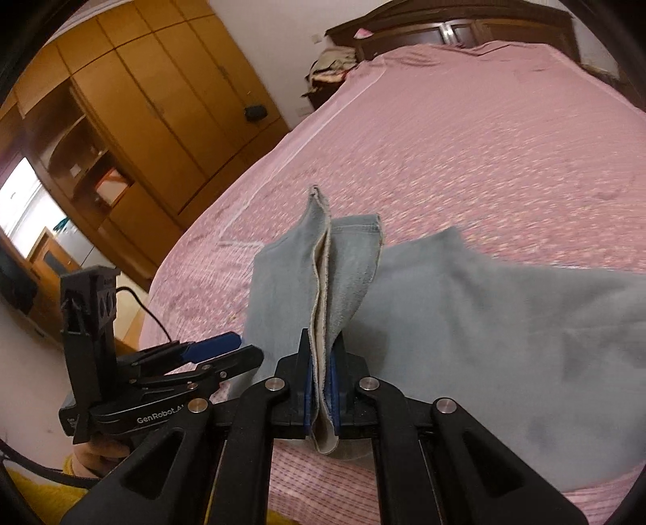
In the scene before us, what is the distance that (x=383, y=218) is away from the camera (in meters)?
0.298

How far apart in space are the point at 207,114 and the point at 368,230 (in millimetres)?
2133

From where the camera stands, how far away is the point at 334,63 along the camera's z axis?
1.378 m

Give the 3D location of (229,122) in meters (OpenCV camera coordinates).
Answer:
(-0.787, -1.274, 1.744)

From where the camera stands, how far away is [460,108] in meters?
0.404

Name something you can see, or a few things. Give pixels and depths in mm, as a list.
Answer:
- pants [484, 323]: 157 mm
- wooden wardrobe [141, 101]: 1101 mm

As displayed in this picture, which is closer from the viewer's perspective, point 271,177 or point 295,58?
point 271,177

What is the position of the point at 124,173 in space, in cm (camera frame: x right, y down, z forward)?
(-138.2, -69.1, 124.0)

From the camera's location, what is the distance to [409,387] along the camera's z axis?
158 mm

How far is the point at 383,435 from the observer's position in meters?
0.056

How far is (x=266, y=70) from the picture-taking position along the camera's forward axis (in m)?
1.759

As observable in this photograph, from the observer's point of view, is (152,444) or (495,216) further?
(495,216)

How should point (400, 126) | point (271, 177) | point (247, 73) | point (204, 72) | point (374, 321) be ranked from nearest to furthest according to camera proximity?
point (374, 321), point (400, 126), point (271, 177), point (204, 72), point (247, 73)

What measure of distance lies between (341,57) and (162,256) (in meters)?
2.054

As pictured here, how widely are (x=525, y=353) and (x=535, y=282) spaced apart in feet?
0.197

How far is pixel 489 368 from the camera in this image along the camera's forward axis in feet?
0.453

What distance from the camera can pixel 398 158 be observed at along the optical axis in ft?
1.209

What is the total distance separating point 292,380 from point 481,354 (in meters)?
0.141
